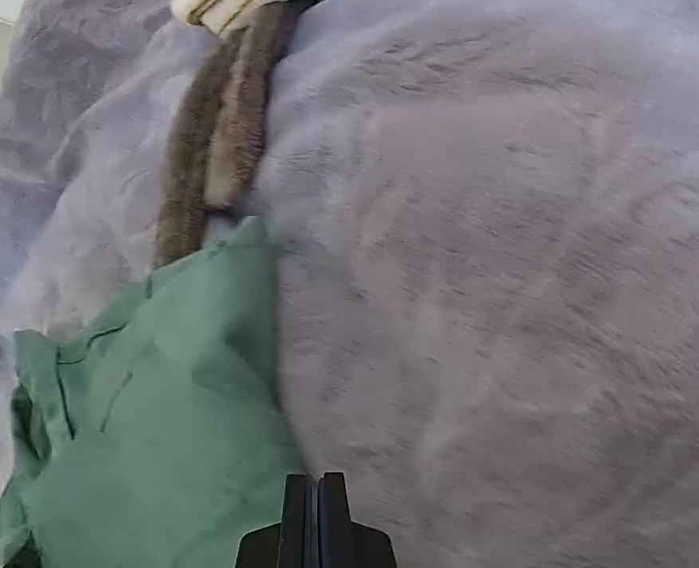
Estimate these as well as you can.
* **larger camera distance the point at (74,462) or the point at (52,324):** the point at (52,324)
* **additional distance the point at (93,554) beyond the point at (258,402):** 0.046 m
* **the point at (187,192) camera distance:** 0.229 m
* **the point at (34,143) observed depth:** 0.448 m
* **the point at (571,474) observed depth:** 0.095 m
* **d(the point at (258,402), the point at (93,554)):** 0.152 m
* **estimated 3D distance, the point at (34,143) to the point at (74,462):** 0.386 m
